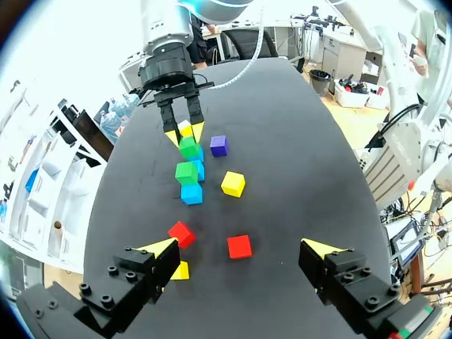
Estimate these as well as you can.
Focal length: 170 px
**Which is nearer to us in this shot, the desk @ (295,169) or the red cube?**
red cube

**I'm curious how wide the red cube is. Use millimetres.**
32

